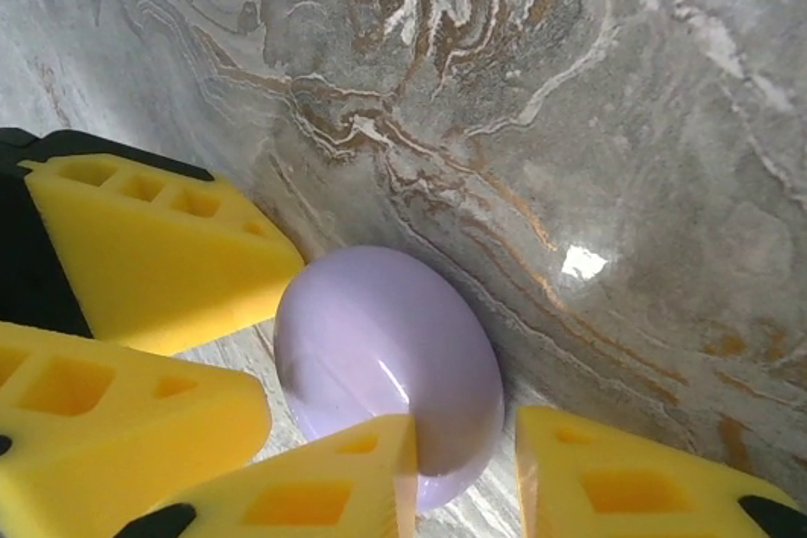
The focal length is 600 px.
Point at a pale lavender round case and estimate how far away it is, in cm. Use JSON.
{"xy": [377, 339], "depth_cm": 9.5}
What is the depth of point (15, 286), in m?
0.13
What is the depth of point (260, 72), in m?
0.14
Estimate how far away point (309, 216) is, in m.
0.14
